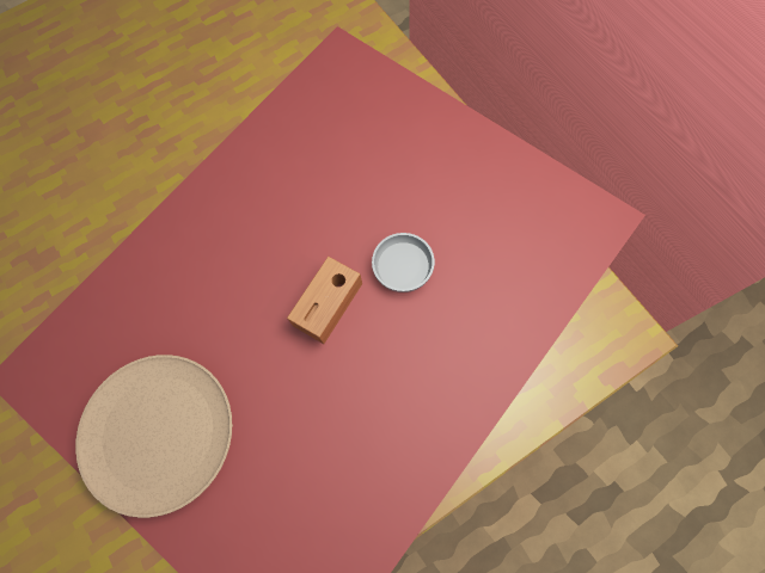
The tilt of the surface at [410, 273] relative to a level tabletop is 0°.
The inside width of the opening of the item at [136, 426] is 14.4 cm.
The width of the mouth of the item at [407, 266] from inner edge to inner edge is 5.9 cm.
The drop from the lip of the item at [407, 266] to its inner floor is 1.3 cm.
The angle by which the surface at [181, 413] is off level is 0°.
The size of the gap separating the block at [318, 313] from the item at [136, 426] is 8.9 cm.
